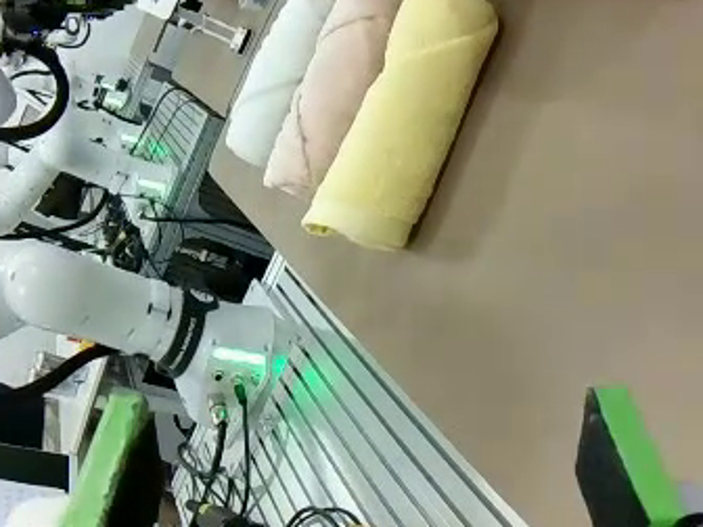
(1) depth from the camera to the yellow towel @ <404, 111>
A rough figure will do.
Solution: 55 centimeters or so.
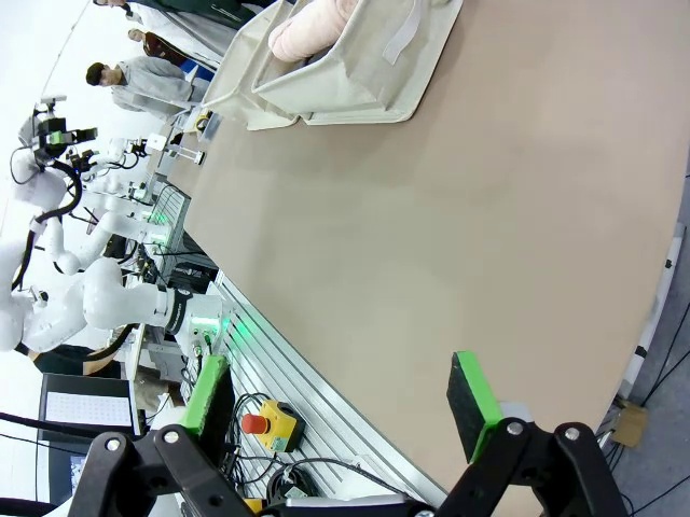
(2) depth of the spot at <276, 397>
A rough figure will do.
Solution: 78 centimeters or so.
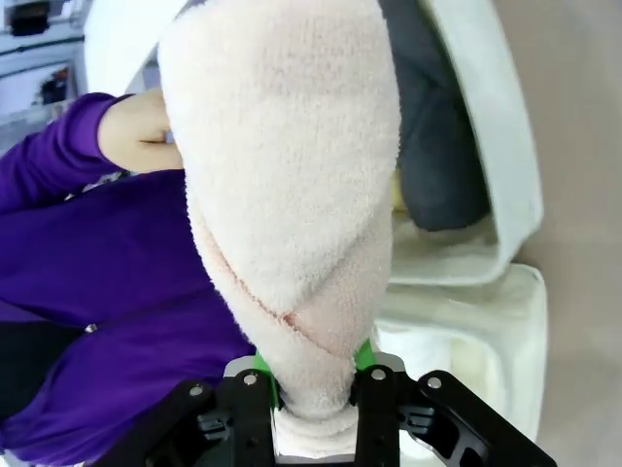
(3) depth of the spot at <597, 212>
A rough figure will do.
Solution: 23 centimeters or so.
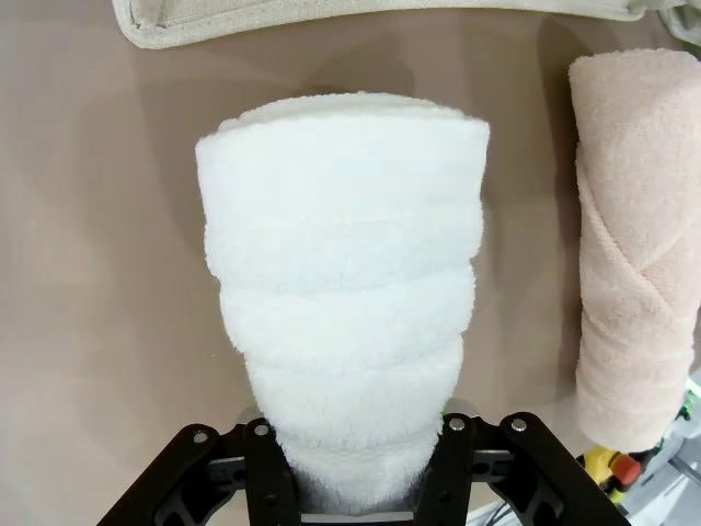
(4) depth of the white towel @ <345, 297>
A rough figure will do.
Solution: 8 centimeters or so.
